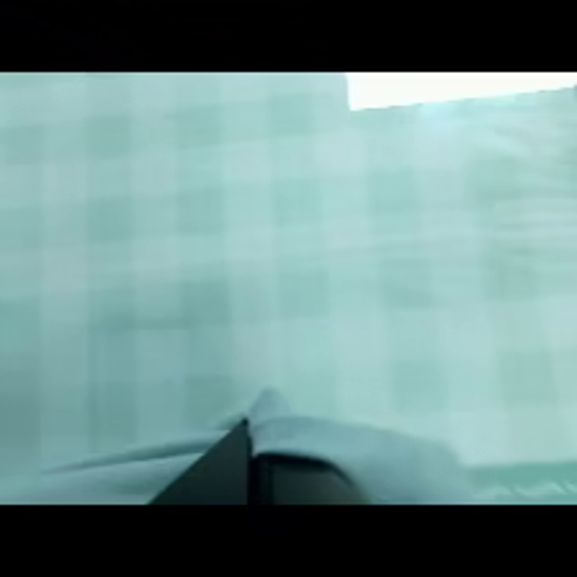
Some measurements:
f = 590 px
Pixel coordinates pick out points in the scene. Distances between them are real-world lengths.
Going straight from the spot at pixel (413, 197) to the spot at pixel (392, 372) covers 0.149 meters.
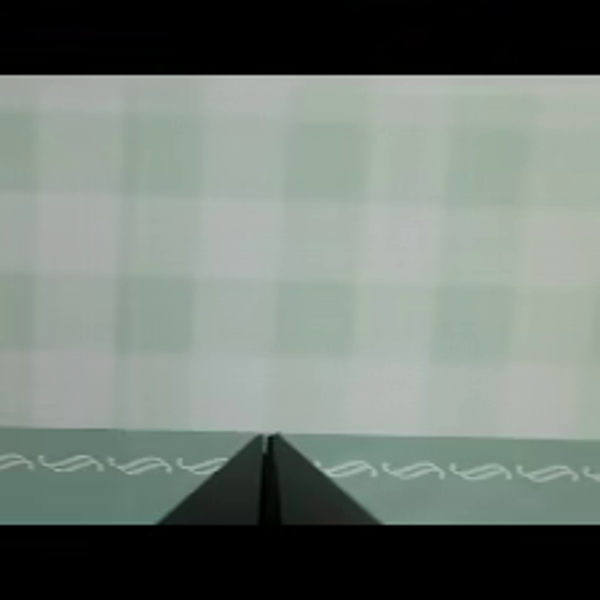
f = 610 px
Going straight from the spot at pixel (464, 376) to the spot at pixel (223, 392) covers 0.128 meters.
